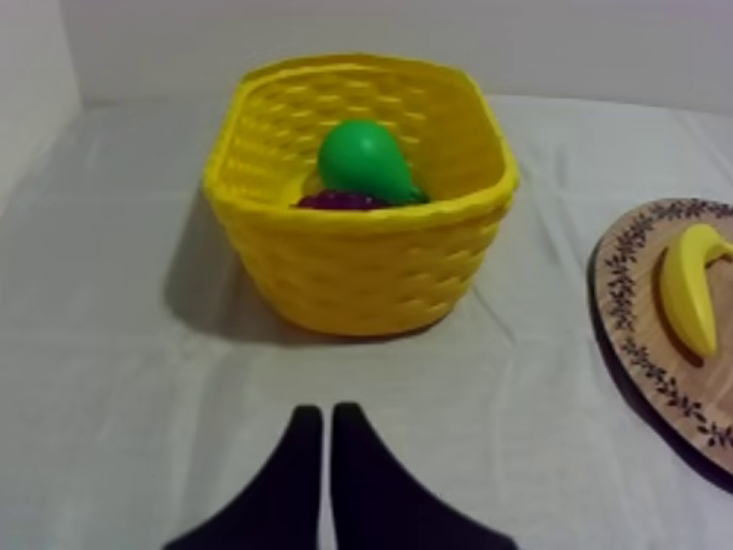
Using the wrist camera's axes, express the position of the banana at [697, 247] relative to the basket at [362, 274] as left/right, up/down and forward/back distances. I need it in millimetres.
262 millimetres right, 21 millimetres up, 44 millimetres forward.

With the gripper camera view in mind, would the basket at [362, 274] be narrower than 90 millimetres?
Nope.

